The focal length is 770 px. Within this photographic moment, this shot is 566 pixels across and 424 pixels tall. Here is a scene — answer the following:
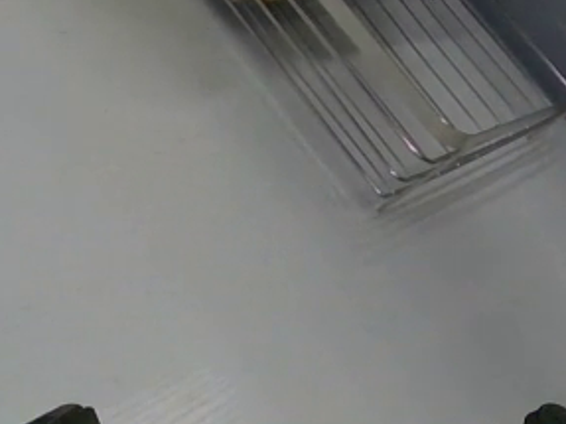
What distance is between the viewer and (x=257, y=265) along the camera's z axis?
1.630 feet

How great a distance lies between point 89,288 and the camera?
434 mm

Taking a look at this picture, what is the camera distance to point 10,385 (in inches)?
15.06

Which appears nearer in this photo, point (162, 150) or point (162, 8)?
point (162, 150)

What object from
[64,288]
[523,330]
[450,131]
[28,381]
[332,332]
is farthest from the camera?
[523,330]

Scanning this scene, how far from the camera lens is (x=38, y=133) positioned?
483 mm

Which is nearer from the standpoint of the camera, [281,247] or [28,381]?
[28,381]

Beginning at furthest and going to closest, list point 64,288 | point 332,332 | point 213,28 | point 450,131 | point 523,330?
point 213,28 → point 523,330 → point 450,131 → point 332,332 → point 64,288

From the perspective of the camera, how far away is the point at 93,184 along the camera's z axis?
18.86 inches

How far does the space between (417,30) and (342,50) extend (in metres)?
0.113

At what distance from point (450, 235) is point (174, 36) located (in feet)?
0.834

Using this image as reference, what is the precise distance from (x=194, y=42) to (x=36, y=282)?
9.71 inches

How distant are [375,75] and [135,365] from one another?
0.366 meters

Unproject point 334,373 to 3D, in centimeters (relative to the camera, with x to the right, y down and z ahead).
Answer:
(3.2, 10.1, 47.3)

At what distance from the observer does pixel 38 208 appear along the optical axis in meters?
0.451

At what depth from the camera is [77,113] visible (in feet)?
1.659

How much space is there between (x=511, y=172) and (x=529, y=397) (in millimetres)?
231

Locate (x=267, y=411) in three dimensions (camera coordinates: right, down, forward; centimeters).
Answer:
(-0.9, 11.5, 43.6)

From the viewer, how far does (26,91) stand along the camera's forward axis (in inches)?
19.63

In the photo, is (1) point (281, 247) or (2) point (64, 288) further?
(1) point (281, 247)

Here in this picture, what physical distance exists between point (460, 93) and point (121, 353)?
43.8cm

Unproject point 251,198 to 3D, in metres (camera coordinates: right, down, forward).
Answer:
(-0.021, -0.008, 0.531)

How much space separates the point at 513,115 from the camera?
29.45 inches
